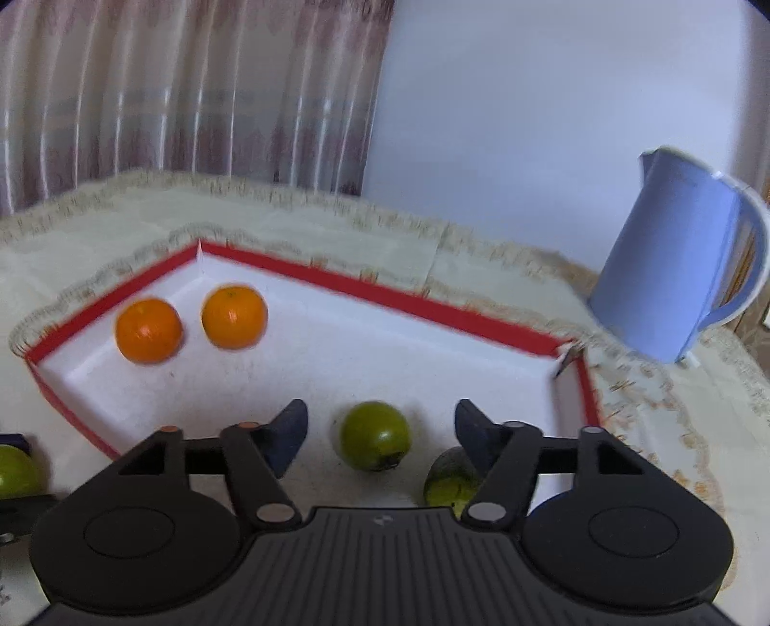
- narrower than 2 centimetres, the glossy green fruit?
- No.
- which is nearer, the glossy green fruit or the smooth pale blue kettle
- The glossy green fruit.
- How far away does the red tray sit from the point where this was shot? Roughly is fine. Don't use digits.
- Twenty-six centimetres.
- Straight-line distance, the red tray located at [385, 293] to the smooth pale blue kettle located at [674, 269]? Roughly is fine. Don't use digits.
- Thirty-one centimetres.
